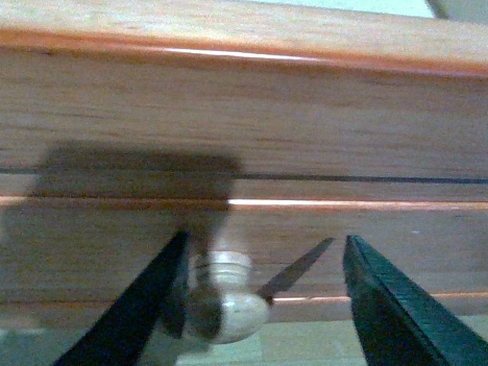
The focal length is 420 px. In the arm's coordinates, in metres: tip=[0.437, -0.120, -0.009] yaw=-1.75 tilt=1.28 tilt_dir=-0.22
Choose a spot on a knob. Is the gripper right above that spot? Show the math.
Knob: pixel (223, 294)
Going straight down, the gripper lands at: (264, 249)
Offset right in the image ~ -0.008 m
Offset up in the image ~ -0.007 m
Image right, in the arm's axes = (cos(yaw), sin(yaw)) = (cos(-1.75), sin(-1.75)) = (-0.178, -0.984)
Image up, in the arm's axes = (-sin(yaw), cos(yaw)) = (0.984, -0.178)
Move = offset right * image right + offset up * image up = -0.008 * (-0.178, -0.984) + (-0.007) * (0.984, -0.178) = (-0.005, 0.009) m
Target = tip + move = (0.437, -0.120) + (-0.005, 0.009) = (0.432, -0.111) m
Distance to move = sqrt((-0.005)**2 + 0.009**2) = 0.010 m
Lined up (within 0.02 m)? 0.010 < 0.02, so yes
